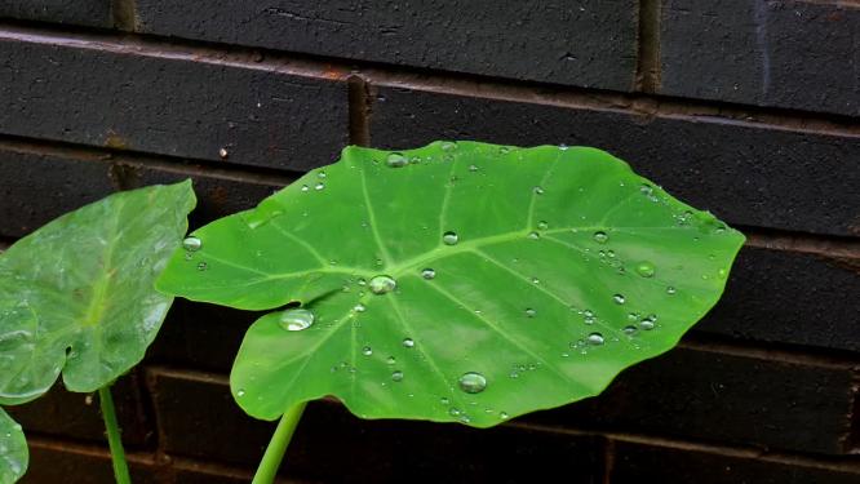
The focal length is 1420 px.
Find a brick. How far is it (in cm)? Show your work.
Location: (722, 403)
Edge pixels: (523, 418), (851, 403)
Size in pixels = √((851 - 523)² + (418 - 403)²) = 328 px
Physical size ≈ 14.7 cm
Distance from the camera = focal length · physical size / size in pixels = 1420 · 14.7 / 328 = 63.6 cm
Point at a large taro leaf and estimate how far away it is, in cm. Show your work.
Location: (461, 282)
Edge pixels: (162, 287), (730, 261)
Size in pixels = √((730 - 162)² + (287 - 261)²) = 569 px
Physical size ≈ 20.8 cm
Distance from the camera = focal length · physical size / size in pixels = 1420 · 20.8 / 569 = 51.9 cm
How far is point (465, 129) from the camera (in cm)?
61.2
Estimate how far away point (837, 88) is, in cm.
57.4
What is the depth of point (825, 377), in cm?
62.2
